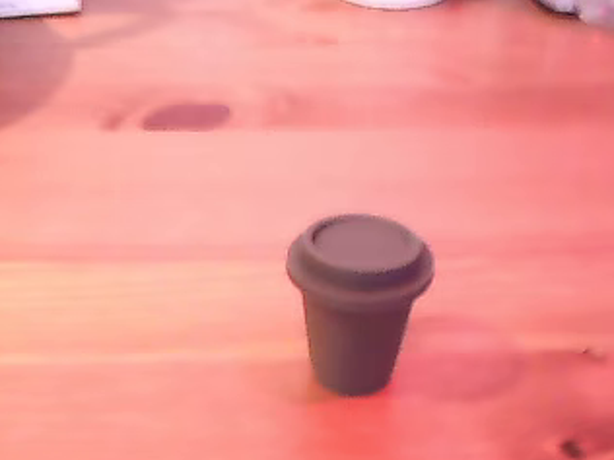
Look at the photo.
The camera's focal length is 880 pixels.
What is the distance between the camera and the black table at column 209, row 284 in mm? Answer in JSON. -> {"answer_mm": null}
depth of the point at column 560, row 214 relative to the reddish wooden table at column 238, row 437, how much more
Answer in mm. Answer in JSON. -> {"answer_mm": 94}
